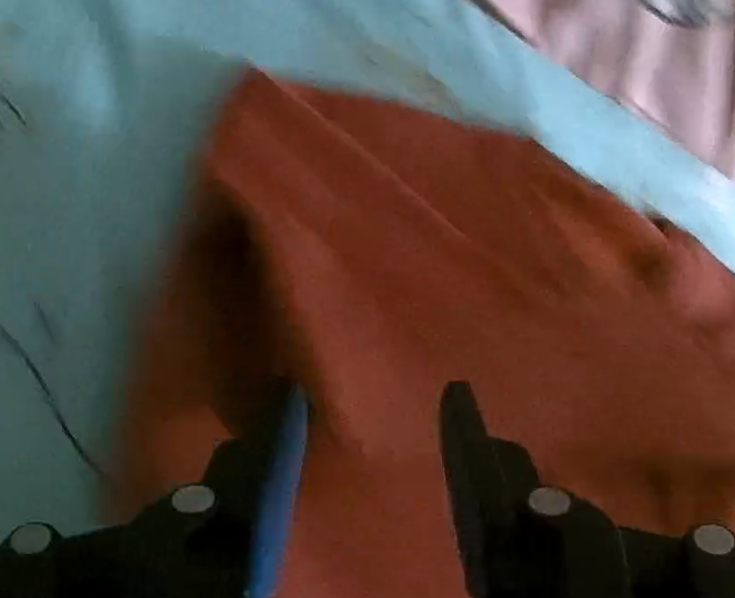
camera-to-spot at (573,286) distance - 282 mm
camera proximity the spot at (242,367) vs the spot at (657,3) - the spot at (242,367)
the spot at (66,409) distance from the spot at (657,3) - 444 mm
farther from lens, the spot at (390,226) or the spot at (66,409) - the spot at (390,226)
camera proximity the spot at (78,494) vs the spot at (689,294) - the spot at (78,494)
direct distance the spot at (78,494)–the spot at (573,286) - 249 mm
